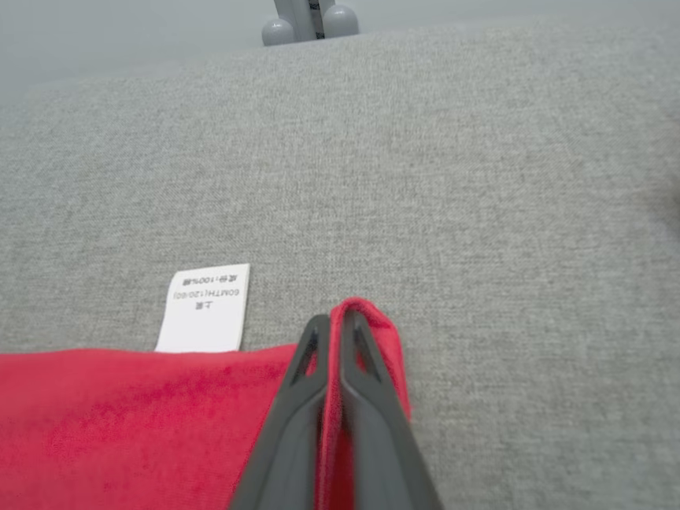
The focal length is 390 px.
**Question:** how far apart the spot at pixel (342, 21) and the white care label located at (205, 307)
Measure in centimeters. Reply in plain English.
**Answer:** The segment joining the spot at pixel (342, 21) and the white care label located at (205, 307) has a length of 42.4 centimeters.

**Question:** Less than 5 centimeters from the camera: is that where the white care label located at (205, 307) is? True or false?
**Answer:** false

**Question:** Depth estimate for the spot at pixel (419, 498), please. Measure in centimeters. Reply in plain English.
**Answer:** By my estimate, the spot at pixel (419, 498) is 5.4 centimeters from the camera.

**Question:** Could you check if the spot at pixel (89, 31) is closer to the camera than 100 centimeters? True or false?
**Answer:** true

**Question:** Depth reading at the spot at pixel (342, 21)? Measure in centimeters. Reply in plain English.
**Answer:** From the viewpoint of this photo, the spot at pixel (342, 21) is 43.4 centimeters away.

